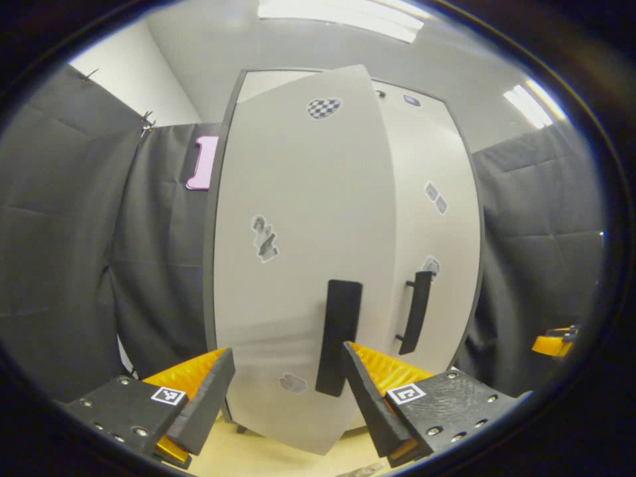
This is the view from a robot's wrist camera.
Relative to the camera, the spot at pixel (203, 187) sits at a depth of 780 mm.
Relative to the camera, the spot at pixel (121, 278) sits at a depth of 574 mm.
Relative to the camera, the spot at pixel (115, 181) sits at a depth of 572 mm.
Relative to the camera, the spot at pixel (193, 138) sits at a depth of 797 mm.
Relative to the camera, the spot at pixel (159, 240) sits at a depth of 682 mm.
